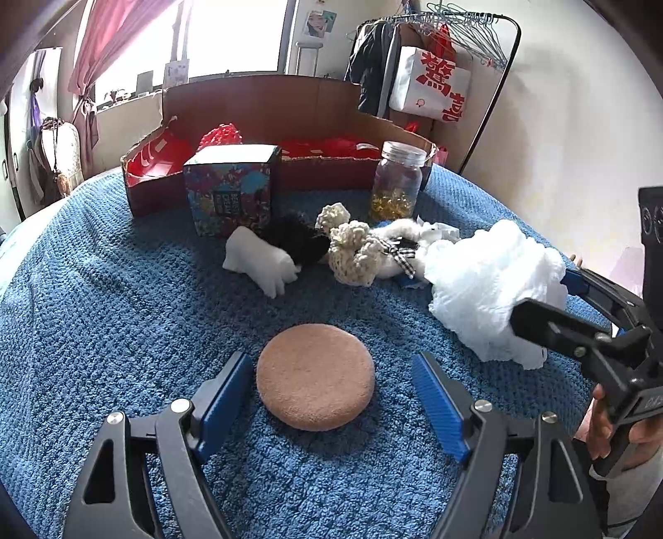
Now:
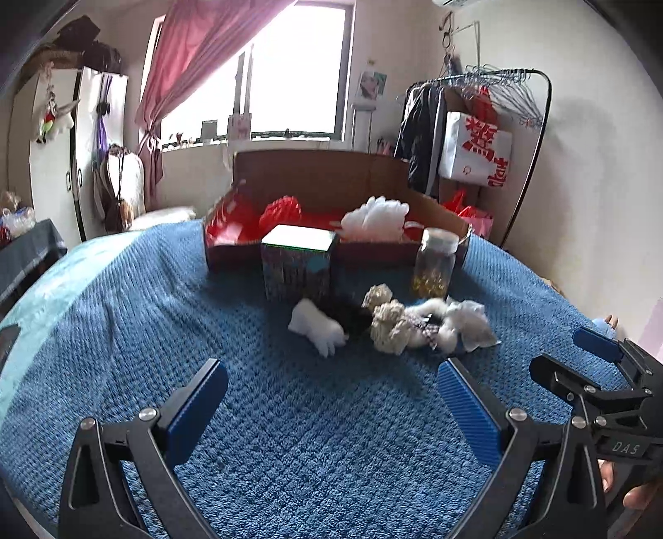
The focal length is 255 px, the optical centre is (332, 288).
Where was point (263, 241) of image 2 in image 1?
[187, 163]
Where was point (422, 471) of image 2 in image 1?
[421, 441]
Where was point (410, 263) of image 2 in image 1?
[366, 185]
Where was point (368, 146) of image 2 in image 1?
hidden
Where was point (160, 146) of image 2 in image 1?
[95, 108]
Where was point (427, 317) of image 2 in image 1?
[397, 240]
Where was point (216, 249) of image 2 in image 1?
[137, 187]
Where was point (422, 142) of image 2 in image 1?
[372, 75]
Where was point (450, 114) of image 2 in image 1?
[404, 49]
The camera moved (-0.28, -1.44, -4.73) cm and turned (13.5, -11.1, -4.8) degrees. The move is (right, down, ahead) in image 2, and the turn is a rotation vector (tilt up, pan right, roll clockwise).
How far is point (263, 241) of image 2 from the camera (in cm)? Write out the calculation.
Match in image 1: (187, 163)
Lens distortion: too large to triangulate
Estimated depth ≈ 22.8 cm
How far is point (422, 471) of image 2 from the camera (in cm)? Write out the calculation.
Match in image 1: (421, 441)
Lens distortion: too large to triangulate
Estimated depth ≈ 11.6 cm
